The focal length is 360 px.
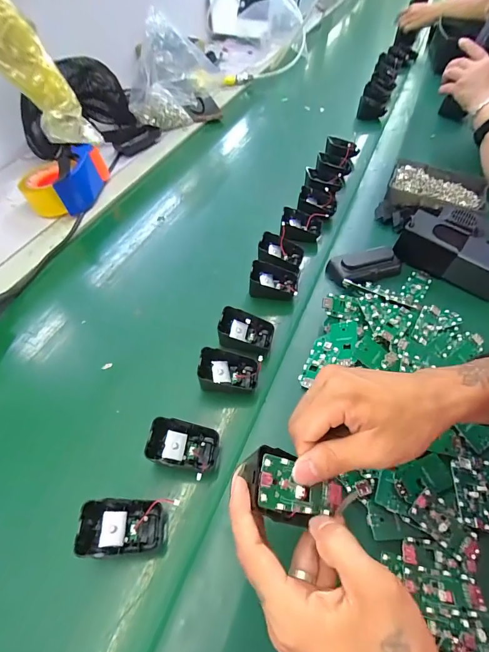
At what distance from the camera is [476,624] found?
0.29 metres

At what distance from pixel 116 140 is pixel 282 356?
72.6 cm

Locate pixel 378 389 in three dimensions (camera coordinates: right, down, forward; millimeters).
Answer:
(90, 43, 241)

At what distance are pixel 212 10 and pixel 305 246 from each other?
119.6 cm

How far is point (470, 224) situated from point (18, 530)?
2.715 feet

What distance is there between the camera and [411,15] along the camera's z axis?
3.987 ft

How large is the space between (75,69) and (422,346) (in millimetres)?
846

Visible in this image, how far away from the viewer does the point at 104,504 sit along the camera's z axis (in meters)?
0.32

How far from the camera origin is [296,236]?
579mm

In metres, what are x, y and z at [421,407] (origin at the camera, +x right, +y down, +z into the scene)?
(0.119, 0.054, 0.240)

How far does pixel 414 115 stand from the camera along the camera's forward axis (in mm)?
891

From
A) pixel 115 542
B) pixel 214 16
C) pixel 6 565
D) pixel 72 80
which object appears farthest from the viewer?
pixel 214 16

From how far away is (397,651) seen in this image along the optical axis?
174 mm

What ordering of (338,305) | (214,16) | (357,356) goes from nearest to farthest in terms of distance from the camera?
(357,356)
(338,305)
(214,16)

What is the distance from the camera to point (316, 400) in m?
0.24

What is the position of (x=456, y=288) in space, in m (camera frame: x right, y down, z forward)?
(0.314, -0.056, 0.529)

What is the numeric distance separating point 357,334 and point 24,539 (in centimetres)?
58.4

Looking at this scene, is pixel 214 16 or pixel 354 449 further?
pixel 214 16

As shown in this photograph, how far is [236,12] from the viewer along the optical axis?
1.25m

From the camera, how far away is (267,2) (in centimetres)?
113.8

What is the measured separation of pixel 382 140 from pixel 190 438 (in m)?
0.79

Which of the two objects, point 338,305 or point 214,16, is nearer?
point 338,305
